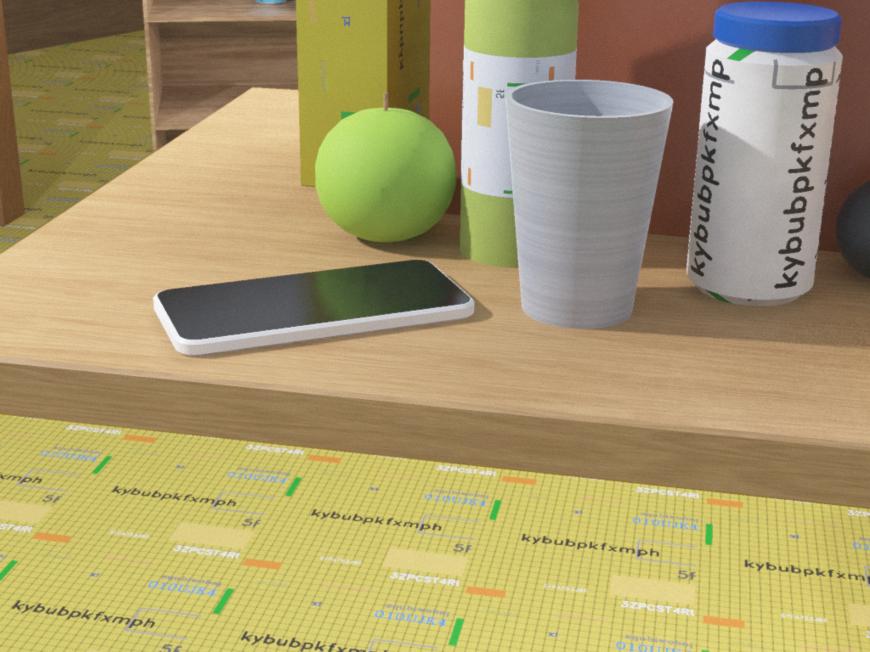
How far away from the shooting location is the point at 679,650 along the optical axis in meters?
1.517

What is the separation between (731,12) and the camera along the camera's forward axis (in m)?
0.651

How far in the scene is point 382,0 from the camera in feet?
2.671

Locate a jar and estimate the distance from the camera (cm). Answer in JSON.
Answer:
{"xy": [764, 151], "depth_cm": 65.1}

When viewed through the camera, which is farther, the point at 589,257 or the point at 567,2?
the point at 567,2

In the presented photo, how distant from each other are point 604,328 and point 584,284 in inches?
1.06

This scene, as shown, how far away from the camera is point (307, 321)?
2.098ft

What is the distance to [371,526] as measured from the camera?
1.756 metres

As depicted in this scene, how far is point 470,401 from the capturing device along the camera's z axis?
0.580 m

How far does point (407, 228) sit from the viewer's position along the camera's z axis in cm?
74.7

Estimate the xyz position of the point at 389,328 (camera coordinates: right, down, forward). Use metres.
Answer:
(-0.022, 0.001, 0.651)

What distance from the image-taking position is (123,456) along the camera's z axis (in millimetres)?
1925

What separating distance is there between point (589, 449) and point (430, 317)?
0.122 m

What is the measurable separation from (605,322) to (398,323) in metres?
0.101

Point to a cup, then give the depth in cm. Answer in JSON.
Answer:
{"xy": [584, 194], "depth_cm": 62.2}

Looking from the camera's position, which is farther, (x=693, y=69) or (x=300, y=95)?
(x=300, y=95)

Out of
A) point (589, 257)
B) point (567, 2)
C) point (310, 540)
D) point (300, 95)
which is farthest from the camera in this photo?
point (310, 540)

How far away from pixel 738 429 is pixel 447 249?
0.824 feet

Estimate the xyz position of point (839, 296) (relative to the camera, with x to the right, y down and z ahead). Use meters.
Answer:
(0.211, -0.015, 0.702)
